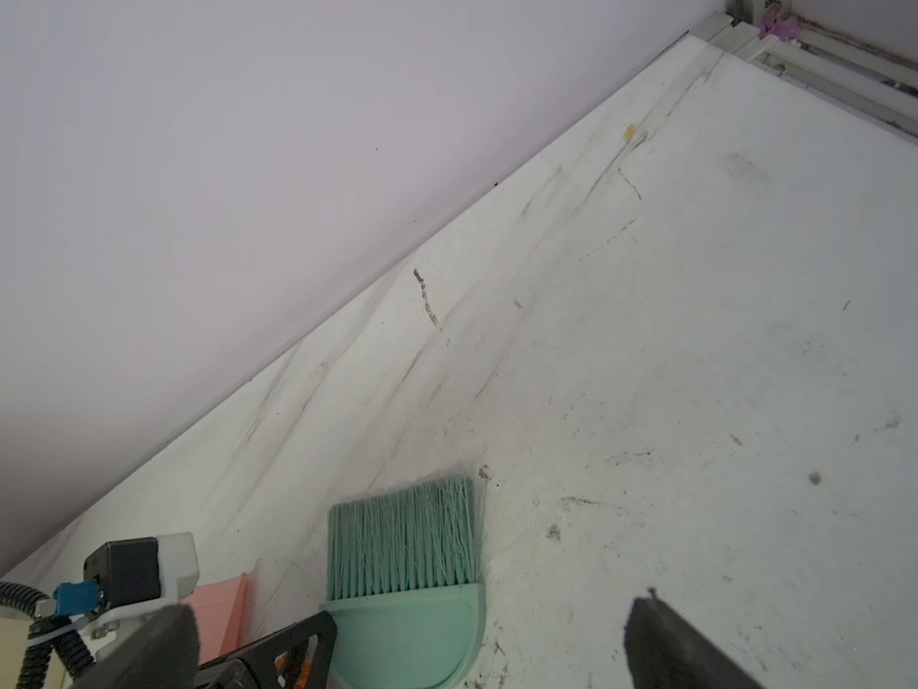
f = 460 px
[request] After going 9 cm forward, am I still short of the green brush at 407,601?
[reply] yes
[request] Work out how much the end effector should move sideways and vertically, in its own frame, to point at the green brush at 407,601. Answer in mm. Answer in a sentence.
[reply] Move the gripper 4 mm to the right and 166 mm down.
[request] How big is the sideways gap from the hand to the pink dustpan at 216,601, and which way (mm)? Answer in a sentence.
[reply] To line the gripper up with the pink dustpan at 216,601, it needs to move 156 mm to the left.
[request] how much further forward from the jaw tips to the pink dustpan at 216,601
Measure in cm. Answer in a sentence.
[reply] The along-axis distance from the fingertips to the pink dustpan at 216,601 works out to 20.1 cm.
